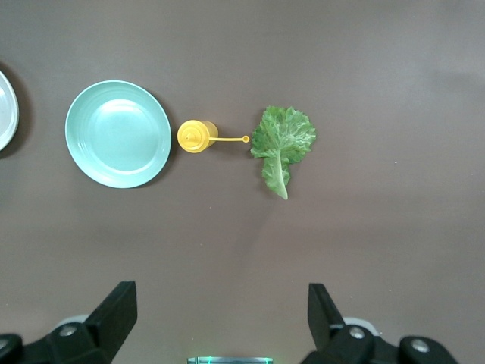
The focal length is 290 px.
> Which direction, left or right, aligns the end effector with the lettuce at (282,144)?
right
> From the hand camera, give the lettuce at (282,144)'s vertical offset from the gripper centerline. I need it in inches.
up 3.4 in
